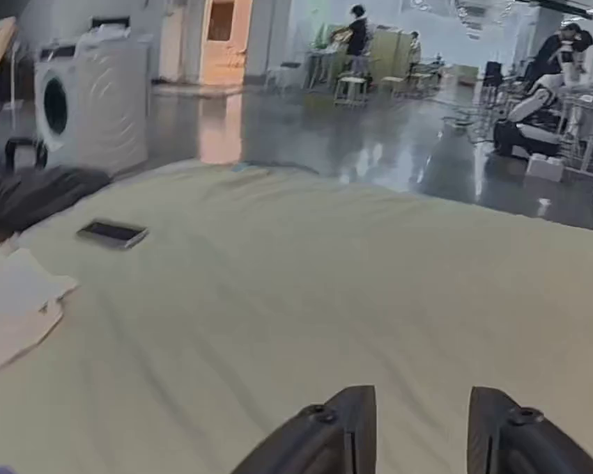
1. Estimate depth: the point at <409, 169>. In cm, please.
298.0 cm
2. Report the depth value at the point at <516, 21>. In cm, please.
529.7 cm
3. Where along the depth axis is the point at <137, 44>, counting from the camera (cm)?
221.5 cm
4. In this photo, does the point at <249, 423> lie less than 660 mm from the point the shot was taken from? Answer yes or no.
Yes
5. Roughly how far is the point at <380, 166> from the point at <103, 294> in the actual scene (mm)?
2698 mm
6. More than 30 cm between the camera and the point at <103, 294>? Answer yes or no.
Yes
